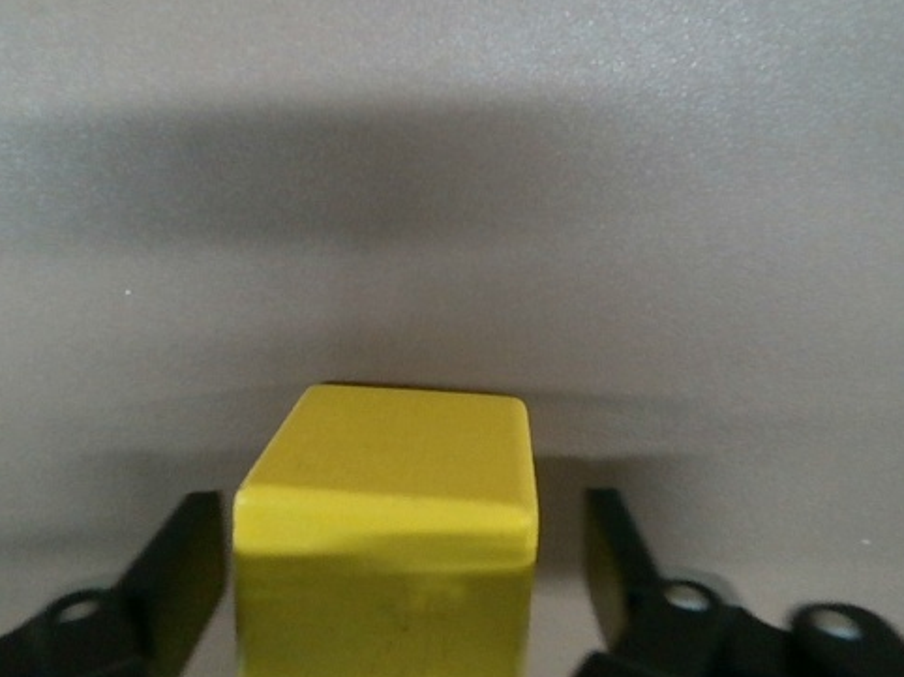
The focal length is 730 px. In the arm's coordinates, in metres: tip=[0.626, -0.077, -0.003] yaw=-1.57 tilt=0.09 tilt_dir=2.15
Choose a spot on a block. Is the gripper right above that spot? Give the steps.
Block: pixel (391, 552)
Going straight down, the gripper lands at: (405, 518)
Offset right in the picture ~ 0.002 m
Offset up in the picture ~ 0.014 m, ignoring height (the point only appears below the landing spot because of the viewpoint)
Picture right, in the arm's axes = (cos(yaw), sin(yaw)) = (cos(-1.57), sin(-1.57)) = (0.001, -1.000)
Picture up, in the arm's axes = (-sin(yaw), cos(yaw)) = (1.000, 0.001)
Move = offset right * picture right + offset up * picture up = 0.002 * (0.001, -1.000) + 0.014 * (1.000, 0.001) = (0.014, -0.002) m
Goal = tip + move = (0.626, -0.077) + (0.014, -0.002) = (0.640, -0.079) m
Distance to move = sqrt(0.014**2 + (-0.002)**2) = 0.014 m
Lined up (within 0.02 m)? 0.014 < 0.02, so yes
